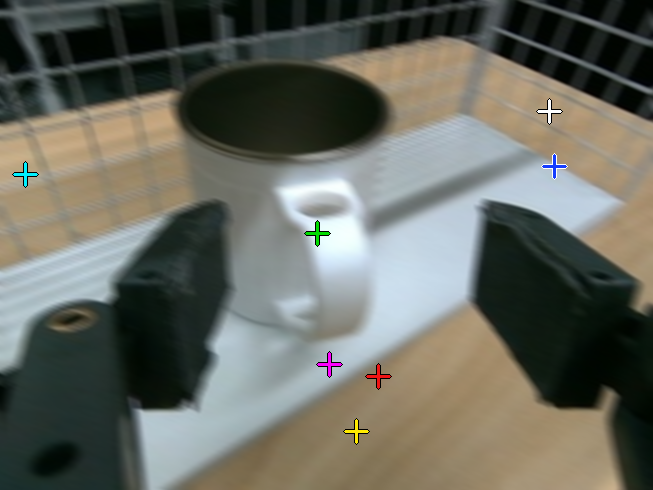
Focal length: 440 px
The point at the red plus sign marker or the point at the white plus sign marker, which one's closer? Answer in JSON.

{"result": "point at the red plus sign marker"}

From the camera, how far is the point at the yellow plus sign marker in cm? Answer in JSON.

{"result_cm": 20.0}

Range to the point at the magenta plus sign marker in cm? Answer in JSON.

{"result_cm": 21.2}

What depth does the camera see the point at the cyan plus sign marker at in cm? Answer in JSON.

{"result_cm": 31.8}

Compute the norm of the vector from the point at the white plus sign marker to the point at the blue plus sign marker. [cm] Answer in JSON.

{"result_cm": 14.2}

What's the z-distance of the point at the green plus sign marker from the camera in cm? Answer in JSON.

{"result_cm": 14.6}

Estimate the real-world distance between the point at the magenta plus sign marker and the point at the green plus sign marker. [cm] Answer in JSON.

{"result_cm": 8.9}

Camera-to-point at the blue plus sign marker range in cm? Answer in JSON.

{"result_cm": 36.0}

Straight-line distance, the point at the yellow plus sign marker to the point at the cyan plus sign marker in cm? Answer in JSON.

{"result_cm": 29.4}

